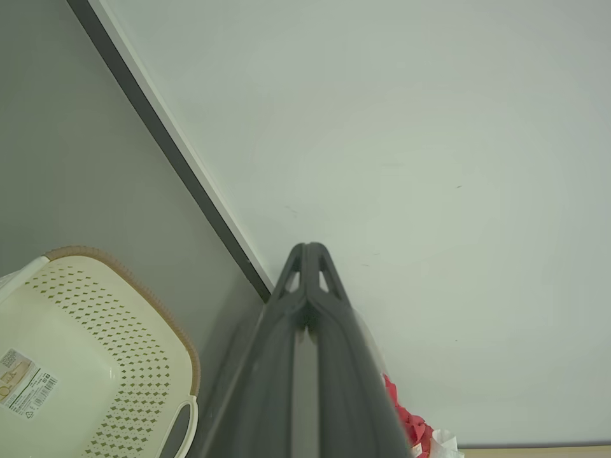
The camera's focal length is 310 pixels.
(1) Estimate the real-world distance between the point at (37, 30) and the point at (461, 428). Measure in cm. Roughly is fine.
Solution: 174 centimetres.
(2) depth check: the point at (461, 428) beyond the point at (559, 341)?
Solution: Yes.
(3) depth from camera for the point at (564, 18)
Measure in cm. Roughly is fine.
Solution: 46 centimetres.
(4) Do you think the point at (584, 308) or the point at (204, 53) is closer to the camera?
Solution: The point at (204, 53).
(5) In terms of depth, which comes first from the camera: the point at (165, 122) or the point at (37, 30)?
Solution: The point at (37, 30).
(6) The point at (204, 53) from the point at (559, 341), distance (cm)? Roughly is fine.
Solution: 117 centimetres.
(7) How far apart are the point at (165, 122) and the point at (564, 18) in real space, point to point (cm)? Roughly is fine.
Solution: 71 centimetres.
